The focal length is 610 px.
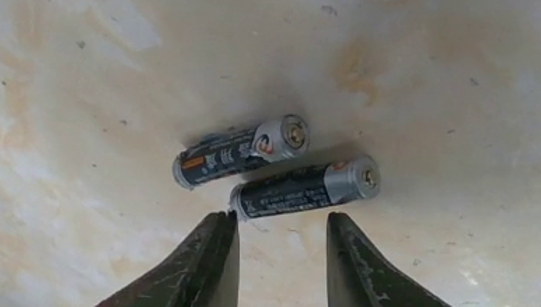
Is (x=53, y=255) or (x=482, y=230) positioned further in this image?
(x=53, y=255)

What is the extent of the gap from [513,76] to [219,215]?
0.068 meters

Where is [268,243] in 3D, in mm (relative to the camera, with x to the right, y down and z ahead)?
(0, 27, 186)

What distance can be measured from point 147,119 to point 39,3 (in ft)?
0.130

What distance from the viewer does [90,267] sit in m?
0.258

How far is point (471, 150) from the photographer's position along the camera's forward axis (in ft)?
0.412

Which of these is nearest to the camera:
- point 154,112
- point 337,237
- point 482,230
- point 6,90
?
point 337,237

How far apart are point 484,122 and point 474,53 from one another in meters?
0.017

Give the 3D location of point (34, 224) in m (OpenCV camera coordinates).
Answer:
(-0.095, 0.029, 0.249)

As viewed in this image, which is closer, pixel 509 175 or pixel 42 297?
pixel 509 175

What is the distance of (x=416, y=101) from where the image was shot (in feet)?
0.402

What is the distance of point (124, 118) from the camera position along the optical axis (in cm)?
17.0

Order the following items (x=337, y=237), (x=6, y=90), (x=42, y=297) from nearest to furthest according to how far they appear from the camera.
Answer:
1. (x=337, y=237)
2. (x=6, y=90)
3. (x=42, y=297)

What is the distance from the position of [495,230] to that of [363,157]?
0.117 ft

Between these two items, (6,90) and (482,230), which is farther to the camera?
(6,90)

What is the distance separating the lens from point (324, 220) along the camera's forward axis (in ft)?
0.542

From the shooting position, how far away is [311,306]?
0.203 meters

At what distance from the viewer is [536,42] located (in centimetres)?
10.2

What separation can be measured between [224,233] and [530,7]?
0.234 ft

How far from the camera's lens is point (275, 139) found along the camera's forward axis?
135 millimetres

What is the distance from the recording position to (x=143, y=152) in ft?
0.583

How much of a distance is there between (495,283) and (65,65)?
12.7cm

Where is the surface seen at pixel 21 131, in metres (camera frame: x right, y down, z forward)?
(-0.080, -0.007, 0.199)
